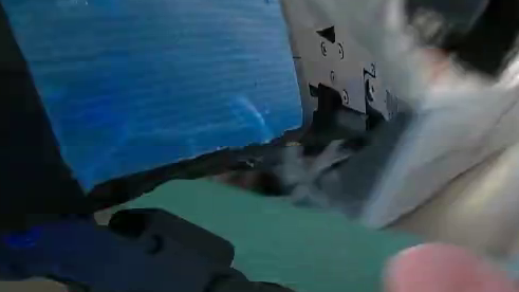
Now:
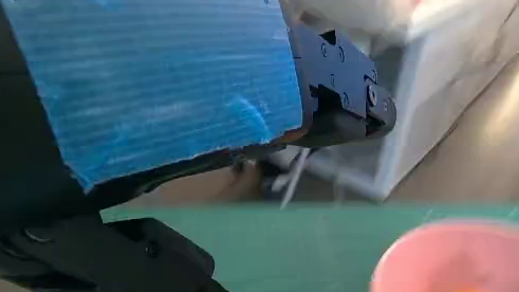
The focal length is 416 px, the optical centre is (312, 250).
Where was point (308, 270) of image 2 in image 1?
[325, 261]
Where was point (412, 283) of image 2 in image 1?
[414, 281]
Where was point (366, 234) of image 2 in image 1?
[371, 248]
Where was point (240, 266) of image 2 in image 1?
[274, 243]
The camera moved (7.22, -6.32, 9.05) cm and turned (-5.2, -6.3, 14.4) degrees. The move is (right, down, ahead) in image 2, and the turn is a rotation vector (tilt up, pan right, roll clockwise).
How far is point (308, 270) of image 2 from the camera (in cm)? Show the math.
Match in image 1: (325, 261)
Lens distortion: small
With the camera's turn undone = (325, 261) rotated by (5.2, 6.3, -14.4) degrees = (368, 214)
Disparity in x = 368 − 308 = 60 px
Pixels from centre = 368 − 312 = 56 px
Depth = (focal length × move right − pixels from centre × move ahead) ÷ disparity = (416 × 7.22 − 56 × 9.05) ÷ 60 = (3003.52 − 506.8) ÷ 60 = 2496.72 ÷ 60 = 41.6 cm
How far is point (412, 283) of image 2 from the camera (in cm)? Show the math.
Match in image 1: (414, 281)
Lens distortion: small
With the camera's turn undone = (414, 281) rotated by (5.2, 6.3, -14.4) degrees = (464, 211)
Disparity in y = 211 − 283 = -72 px
Pixels from centre = 211 − 250 = -39 px
Depth = (focal length × move down − pixels from centre × move ahead) ÷ disparity = (416 × (-6.32) − (-39) × 9.05) ÷ (-72) = (-2629.12 − (-352.95)) ÷ (-72) = -2276.17 ÷ (-72) = 31.6 cm
